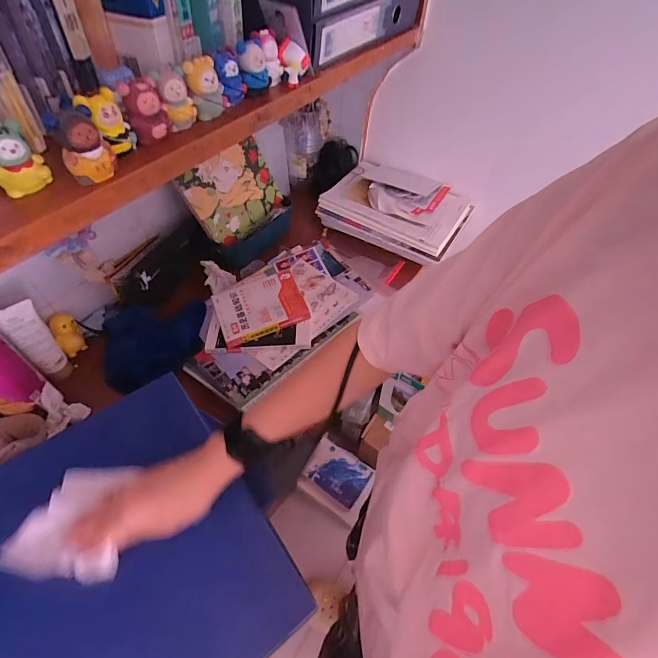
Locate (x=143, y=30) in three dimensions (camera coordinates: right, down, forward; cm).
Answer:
(-18.2, -29.1, 37.3)

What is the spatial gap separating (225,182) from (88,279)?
30.6cm

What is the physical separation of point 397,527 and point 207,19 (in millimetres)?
575

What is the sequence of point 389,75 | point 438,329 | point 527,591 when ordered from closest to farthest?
point 527,591 < point 438,329 < point 389,75

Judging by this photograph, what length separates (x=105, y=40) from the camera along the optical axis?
0.390m

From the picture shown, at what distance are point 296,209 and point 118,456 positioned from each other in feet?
1.975

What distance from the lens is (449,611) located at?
0.234 meters

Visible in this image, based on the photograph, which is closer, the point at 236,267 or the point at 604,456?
the point at 604,456

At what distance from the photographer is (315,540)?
46.57 inches

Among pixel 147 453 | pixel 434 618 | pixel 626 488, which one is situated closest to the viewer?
pixel 626 488

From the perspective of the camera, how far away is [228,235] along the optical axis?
2.479 feet

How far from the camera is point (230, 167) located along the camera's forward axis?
74.7 cm

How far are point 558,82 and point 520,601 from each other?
0.688 metres

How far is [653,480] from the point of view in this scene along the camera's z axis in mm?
145

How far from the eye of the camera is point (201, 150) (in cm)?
39.8

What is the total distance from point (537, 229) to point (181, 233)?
2.048 feet

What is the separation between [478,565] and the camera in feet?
0.717

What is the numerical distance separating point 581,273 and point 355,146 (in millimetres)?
896

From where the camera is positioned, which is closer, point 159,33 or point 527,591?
point 527,591

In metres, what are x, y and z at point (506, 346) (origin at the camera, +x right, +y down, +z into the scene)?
(0.108, 0.011, 0.230)

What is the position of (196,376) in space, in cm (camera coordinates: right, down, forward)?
(-21.1, 7.5, 60.3)

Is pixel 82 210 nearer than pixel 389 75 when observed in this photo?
Yes

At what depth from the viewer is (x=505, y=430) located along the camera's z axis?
0.212 metres
